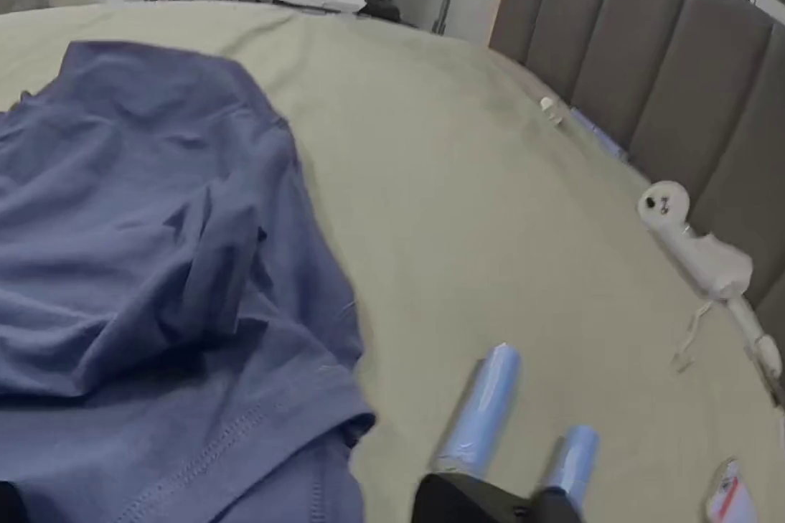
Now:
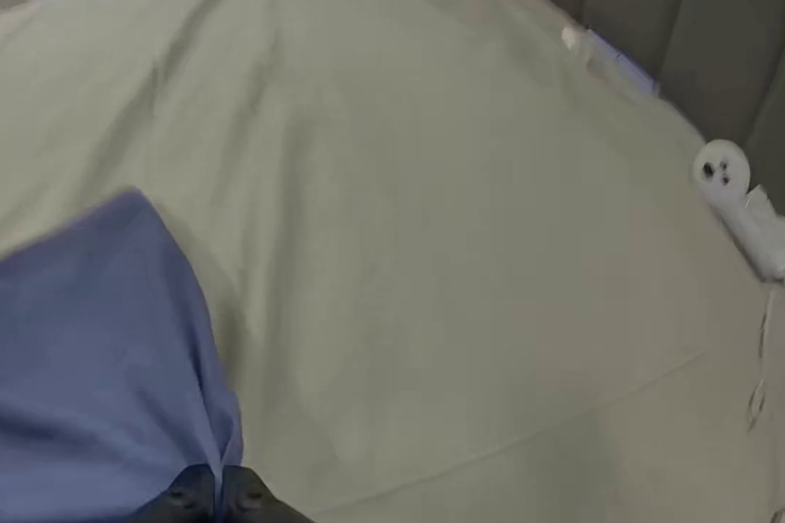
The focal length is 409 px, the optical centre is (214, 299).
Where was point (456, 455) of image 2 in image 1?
[376, 279]
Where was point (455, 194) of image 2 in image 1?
[404, 159]
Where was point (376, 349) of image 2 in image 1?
[325, 213]
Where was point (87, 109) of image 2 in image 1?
hidden
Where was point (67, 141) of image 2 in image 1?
hidden
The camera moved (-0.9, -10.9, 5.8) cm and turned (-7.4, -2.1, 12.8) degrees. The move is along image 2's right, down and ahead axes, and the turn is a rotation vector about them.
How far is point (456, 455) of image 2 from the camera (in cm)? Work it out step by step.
In image 1: (376, 279)
Lens distortion: too large to triangulate
Depth by eye ~ 12.7 cm
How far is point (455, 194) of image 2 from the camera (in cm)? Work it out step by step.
In image 1: (404, 159)
Lens distortion: too large to triangulate
Depth by eye ~ 18.9 cm
